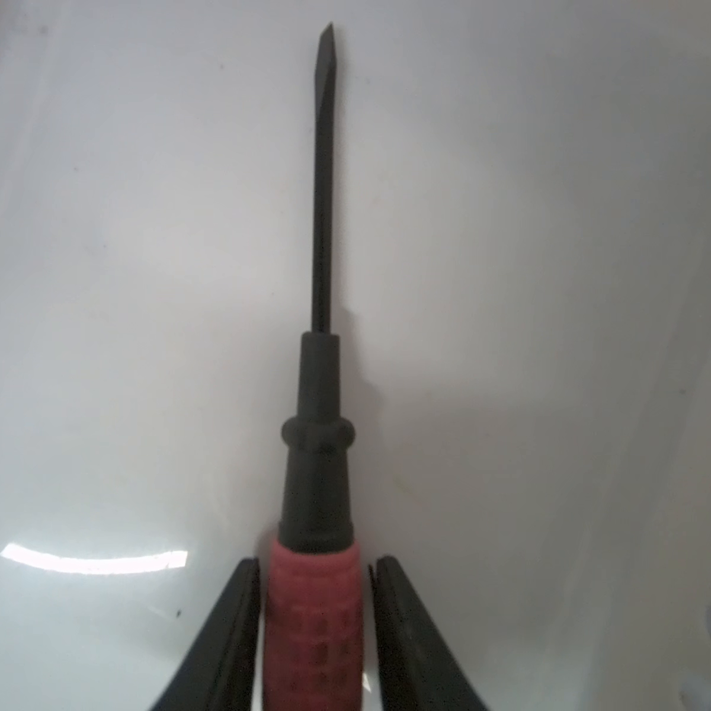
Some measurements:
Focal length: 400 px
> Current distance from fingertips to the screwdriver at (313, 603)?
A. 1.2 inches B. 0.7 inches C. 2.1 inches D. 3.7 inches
B
